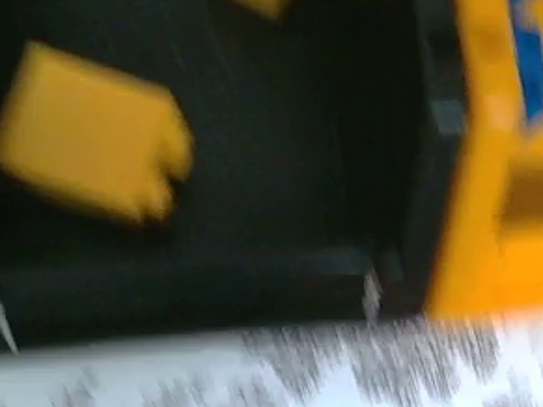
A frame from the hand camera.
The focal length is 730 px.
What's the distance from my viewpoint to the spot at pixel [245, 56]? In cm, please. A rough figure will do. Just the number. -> 23
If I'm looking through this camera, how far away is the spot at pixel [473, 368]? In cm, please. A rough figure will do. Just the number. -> 22
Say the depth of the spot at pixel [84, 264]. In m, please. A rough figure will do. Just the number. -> 0.17
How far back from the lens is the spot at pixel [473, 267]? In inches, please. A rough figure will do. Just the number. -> 7
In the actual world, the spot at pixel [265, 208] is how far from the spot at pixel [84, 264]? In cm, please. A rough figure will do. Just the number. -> 7
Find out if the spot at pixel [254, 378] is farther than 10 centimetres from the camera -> yep
